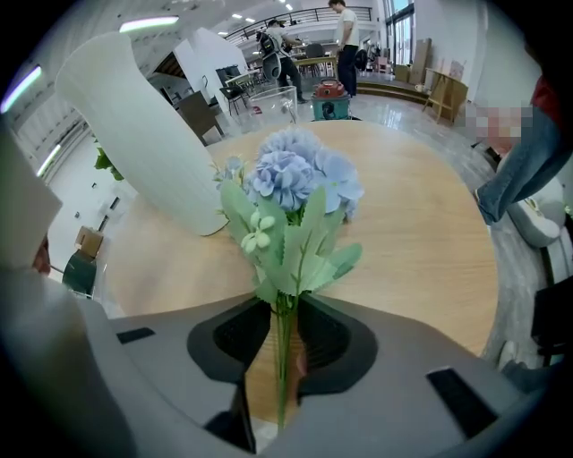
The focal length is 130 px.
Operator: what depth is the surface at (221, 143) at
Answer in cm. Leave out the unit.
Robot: 35.0
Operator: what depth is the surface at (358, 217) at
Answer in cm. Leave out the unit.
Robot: 13.7
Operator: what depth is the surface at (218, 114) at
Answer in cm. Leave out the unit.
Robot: 305.0
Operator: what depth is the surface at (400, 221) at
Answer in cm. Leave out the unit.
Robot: 12.3
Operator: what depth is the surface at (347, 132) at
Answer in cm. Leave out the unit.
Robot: 22.5
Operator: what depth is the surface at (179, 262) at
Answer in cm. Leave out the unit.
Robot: 16.3
